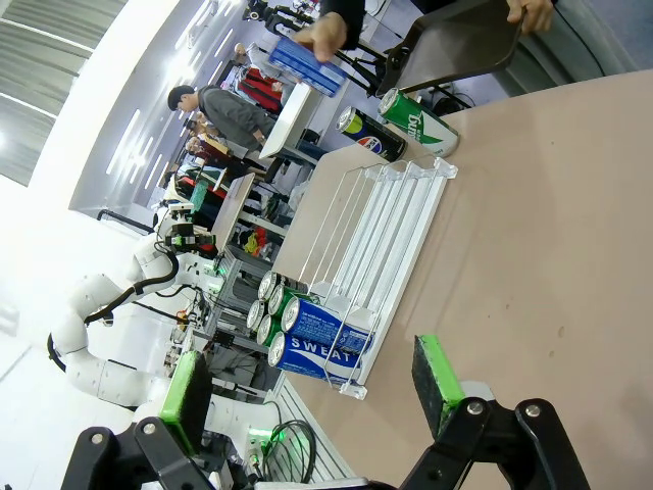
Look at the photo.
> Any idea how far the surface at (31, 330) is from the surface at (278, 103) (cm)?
My estimate is 445.3 cm.
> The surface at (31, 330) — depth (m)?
It's 3.122 m away.
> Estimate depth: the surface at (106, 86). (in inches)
Around 121.1 in.
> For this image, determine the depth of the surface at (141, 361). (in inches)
It's 109.3 in away.
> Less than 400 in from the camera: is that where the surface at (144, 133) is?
Yes
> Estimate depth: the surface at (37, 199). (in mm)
The depth is 2994 mm.
